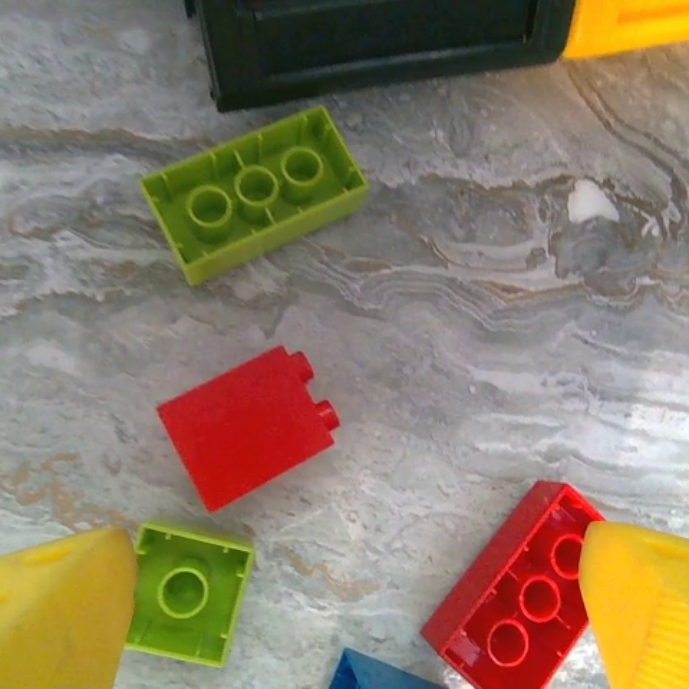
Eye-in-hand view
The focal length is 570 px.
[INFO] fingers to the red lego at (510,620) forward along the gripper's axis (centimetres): 4.5
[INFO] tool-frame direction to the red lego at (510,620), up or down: down
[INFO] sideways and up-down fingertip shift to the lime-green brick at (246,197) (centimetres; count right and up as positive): [-3.4, 3.8]
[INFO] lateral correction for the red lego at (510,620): right
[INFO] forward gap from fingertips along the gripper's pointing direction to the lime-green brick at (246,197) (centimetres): 10.8
